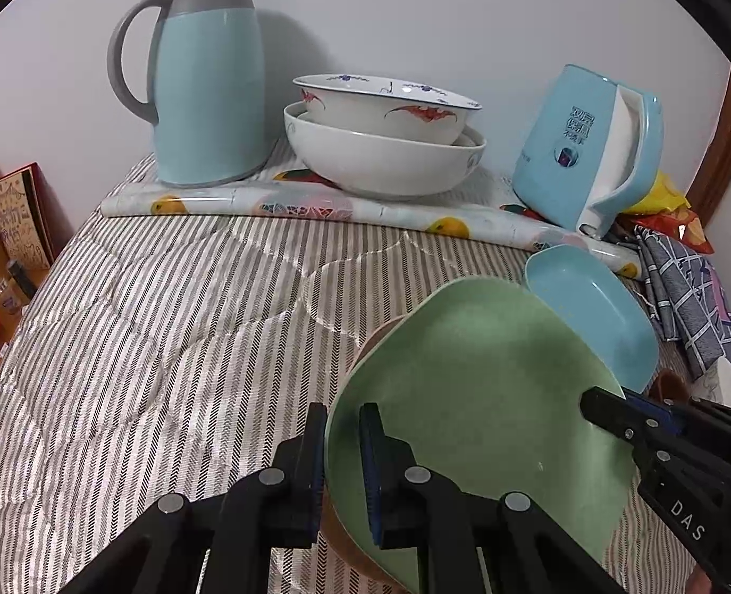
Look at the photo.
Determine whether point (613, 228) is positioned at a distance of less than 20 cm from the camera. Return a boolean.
False

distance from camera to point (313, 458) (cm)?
8

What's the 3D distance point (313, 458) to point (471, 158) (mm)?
252

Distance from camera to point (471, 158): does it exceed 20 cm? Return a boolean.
True

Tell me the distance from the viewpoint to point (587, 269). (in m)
0.27

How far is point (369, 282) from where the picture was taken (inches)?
9

